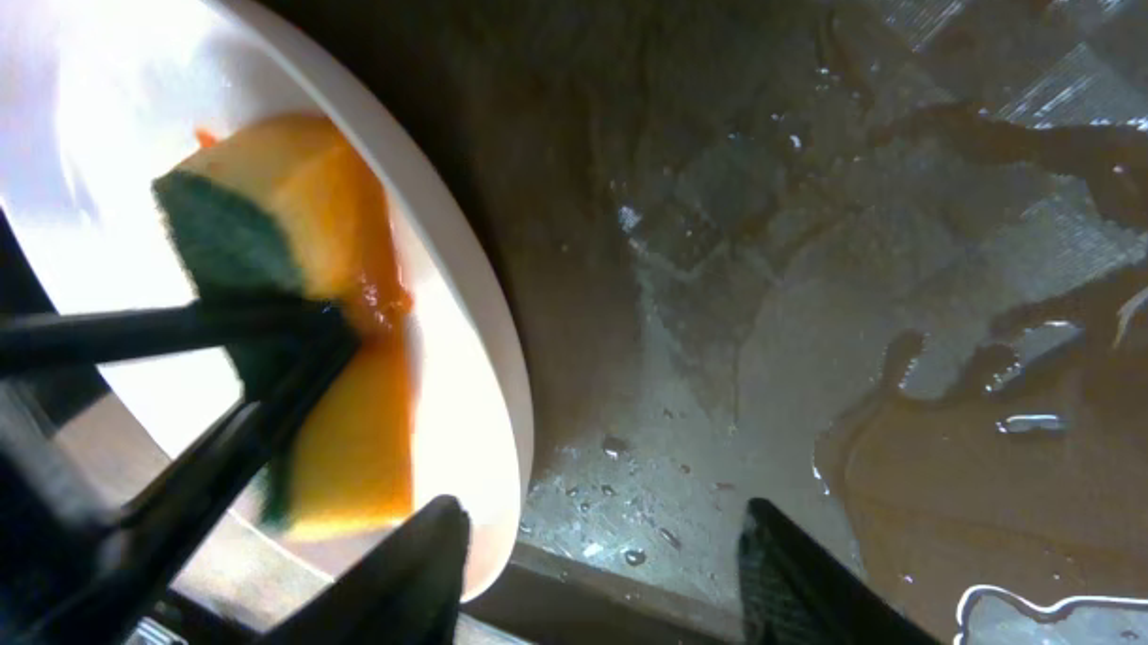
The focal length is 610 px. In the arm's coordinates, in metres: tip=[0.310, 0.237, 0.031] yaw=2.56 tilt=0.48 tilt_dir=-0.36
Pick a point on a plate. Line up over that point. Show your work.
Plate: pixel (147, 57)
Spot straight below the gripper: (684, 390)
Offset right in the picture ≈ -0.143 m
Offset up in the picture ≈ 0.054 m
Picture right, in the arm's axes = (cos(yaw), sin(yaw)) = (cos(2.56), sin(2.56)) = (-0.836, 0.549)
Picture up, in the arm's axes = (-sin(yaw), cos(yaw)) = (-0.549, -0.836)
Move = offset right × picture right + offset up × picture up = -0.143 × (-0.836, 0.549) + 0.054 × (-0.549, -0.836) = (0.090, -0.124) m
Target = tip + move = (0.310, 0.237) + (0.090, -0.124) = (0.400, 0.113) m
Distance to move = √(0.090² + (-0.124)²) = 0.153 m
Lined up to begin with (within 0.02 m)? 0.153 ≥ 0.02, so no
